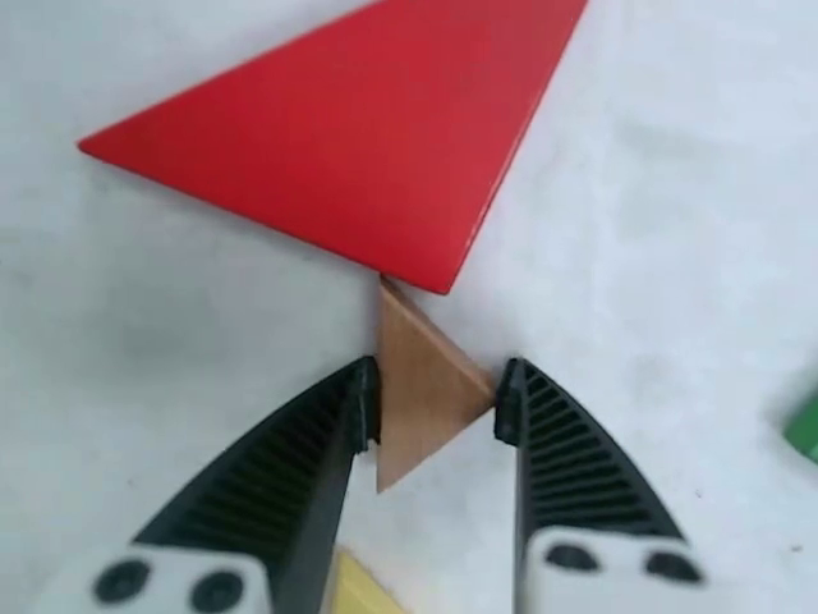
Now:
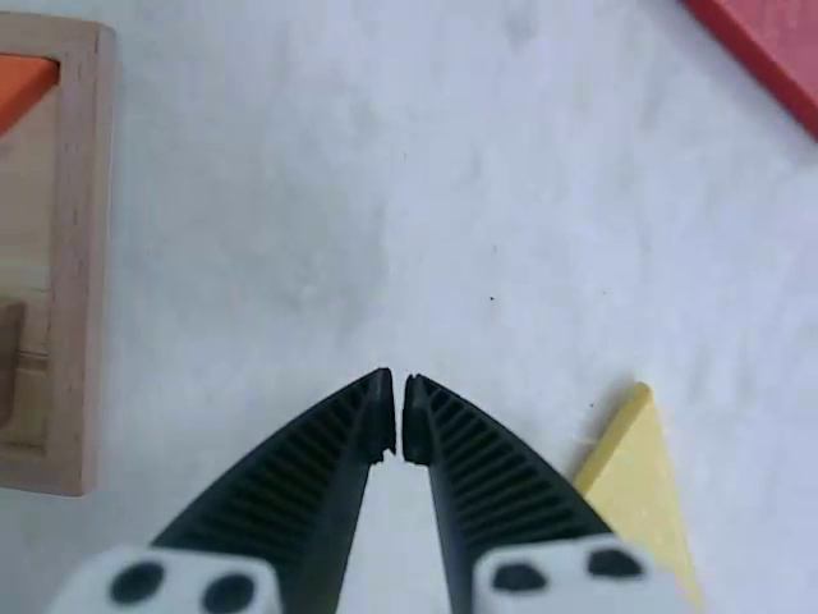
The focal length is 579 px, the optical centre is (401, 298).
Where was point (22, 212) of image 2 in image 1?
out of view
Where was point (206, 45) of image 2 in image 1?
out of view
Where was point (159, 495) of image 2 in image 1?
out of view
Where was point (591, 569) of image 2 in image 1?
on the gripper
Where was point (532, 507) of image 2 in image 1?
on the gripper
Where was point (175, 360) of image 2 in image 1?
out of view
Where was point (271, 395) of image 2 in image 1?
out of view
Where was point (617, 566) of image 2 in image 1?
on the gripper
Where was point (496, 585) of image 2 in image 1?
on the gripper
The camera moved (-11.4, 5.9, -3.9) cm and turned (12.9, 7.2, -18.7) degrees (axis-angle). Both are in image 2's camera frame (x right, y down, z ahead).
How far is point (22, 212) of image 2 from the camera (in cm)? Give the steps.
Same point in image 1: out of view, so can't triangulate
Estimated depth: about 15.6 cm
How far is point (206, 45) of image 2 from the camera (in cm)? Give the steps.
Same point in image 1: out of view, so can't triangulate
Estimated depth: about 15.0 cm
